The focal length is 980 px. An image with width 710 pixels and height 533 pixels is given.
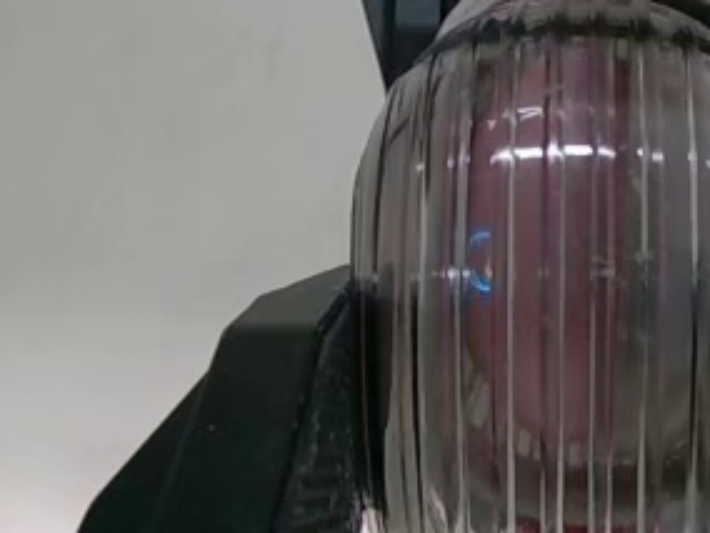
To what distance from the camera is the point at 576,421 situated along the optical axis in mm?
82

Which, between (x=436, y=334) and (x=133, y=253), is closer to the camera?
(x=436, y=334)

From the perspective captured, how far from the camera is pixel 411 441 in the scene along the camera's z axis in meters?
0.089

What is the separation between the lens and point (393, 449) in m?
0.090

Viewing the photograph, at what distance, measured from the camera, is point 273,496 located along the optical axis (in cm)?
6.5

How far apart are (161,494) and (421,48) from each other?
0.071 meters

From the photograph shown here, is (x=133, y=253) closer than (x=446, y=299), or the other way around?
(x=446, y=299)

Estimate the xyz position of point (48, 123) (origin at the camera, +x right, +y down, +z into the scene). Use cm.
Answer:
(-5.5, -2.6, 18.5)

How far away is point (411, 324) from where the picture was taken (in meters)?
0.087

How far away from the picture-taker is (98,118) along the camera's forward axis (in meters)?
0.183

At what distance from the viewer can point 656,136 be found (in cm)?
8.2

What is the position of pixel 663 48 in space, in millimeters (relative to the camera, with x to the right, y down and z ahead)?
(29, -20, 88)

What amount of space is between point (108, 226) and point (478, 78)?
110 mm

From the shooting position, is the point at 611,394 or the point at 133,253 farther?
the point at 133,253

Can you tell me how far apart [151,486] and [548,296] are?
0.035 metres

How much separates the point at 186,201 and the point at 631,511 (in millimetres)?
116

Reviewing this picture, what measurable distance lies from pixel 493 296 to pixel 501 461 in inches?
0.57

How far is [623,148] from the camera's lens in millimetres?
81

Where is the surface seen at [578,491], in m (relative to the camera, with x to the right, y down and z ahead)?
(0.019, 0.019, 0.083)

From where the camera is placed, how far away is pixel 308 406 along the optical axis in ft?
0.239
